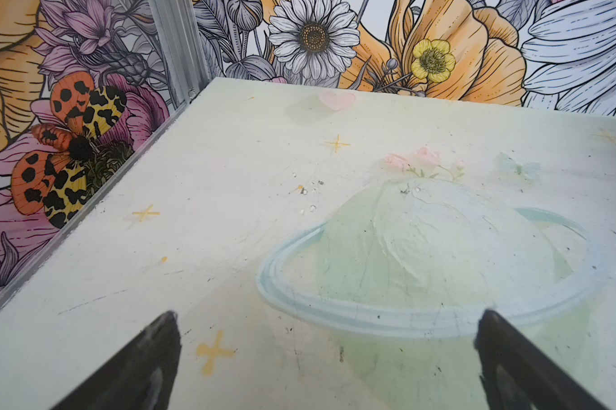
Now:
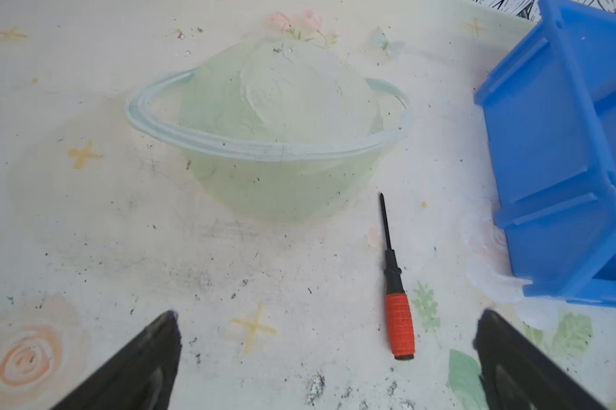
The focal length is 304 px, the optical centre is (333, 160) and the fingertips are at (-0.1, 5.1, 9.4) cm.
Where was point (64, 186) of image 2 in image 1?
[189, 405]
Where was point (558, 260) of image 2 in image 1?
out of view
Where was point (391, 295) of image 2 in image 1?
out of view
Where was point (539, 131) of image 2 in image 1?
out of view
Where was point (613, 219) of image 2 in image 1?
out of view
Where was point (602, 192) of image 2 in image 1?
out of view
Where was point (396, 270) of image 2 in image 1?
out of view
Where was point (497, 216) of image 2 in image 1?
out of view
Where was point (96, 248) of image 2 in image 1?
out of view
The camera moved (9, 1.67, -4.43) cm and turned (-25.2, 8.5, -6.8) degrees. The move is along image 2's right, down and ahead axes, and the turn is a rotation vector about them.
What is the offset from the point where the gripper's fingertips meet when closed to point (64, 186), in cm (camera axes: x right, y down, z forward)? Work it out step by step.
In image 1: (189, 405)
Lens distortion: small
Without the rotation = (189, 405) rotated by (25.2, -8.5, 6.8) degrees = (148, 227)
Parallax in x = 148 - 64 = 84 px
Pixels from centre = 148 - 333 = -185 px
Depth = (focal length × move right - pixels from centre × move ahead) / parallax = (304 × 9 - (-185) × (-4.43)) / 84 = (2736 - 819.55) / 84 = 1916.45 / 84 = 22.8 cm
Right of the camera ≈ -20.2 cm
Down from the camera ≈ 1.8 cm
Offset = (right, down, depth) - fingertips = (-20.2, 1.8, 22.8) - (-0.1, 5.1, 9.4) = (-20.1, -3.3, 13.4) cm
Between the fingers? no
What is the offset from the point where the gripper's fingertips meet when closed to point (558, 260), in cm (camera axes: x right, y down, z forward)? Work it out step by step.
In image 1: out of view, so can't triangulate
Estimated depth ≈ 23.5 cm
Right of the camera ≈ 17.5 cm
Down from the camera ≈ 7.3 cm
Offset = (right, down, depth) - fingertips = (17.5, 7.3, 23.5) - (-0.1, 5.1, 9.4) = (17.6, 2.2, 14.1) cm
Between the fingers? no
